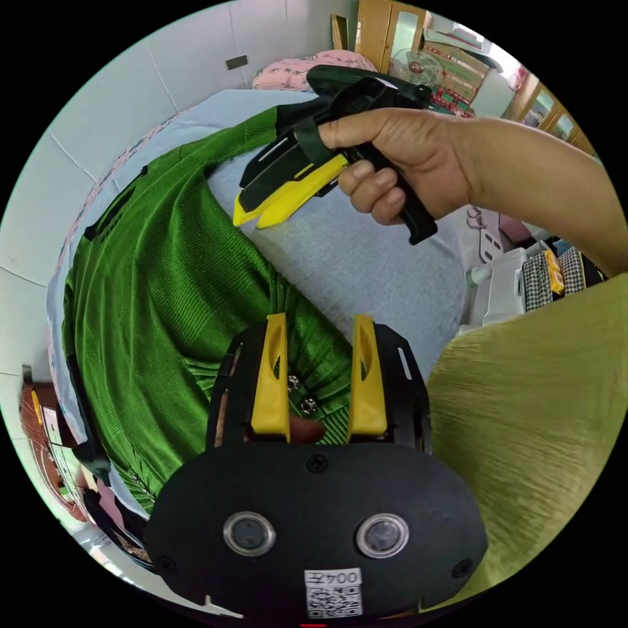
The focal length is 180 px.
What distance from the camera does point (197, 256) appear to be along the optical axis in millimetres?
176

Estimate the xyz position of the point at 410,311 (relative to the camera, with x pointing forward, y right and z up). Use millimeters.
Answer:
(169, 94, 7)

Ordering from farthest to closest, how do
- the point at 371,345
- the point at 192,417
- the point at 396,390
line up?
the point at 192,417 > the point at 371,345 > the point at 396,390

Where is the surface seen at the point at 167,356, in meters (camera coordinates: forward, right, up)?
(0.162, -0.162, -0.041)

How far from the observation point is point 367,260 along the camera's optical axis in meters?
0.177

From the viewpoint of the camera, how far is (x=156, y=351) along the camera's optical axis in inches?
6.41

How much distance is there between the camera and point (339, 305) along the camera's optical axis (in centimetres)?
17.0

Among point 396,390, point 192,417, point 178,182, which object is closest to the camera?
point 396,390

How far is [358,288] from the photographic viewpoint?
173 millimetres

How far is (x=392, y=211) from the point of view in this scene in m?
0.107

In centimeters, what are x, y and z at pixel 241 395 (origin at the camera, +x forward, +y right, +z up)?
(7.0, -3.1, -3.2)

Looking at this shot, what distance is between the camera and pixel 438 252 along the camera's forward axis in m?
0.177

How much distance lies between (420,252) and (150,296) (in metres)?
0.324

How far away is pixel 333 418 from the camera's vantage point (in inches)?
5.82

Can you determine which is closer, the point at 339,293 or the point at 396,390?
the point at 396,390

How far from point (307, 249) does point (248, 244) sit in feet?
0.204

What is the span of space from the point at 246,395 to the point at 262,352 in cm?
2.4

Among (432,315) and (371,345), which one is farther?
(432,315)

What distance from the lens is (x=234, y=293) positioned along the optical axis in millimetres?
169

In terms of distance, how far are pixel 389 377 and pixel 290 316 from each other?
0.105 metres

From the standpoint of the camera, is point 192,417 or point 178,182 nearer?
point 192,417

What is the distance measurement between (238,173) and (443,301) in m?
0.311

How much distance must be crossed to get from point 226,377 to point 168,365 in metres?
0.148
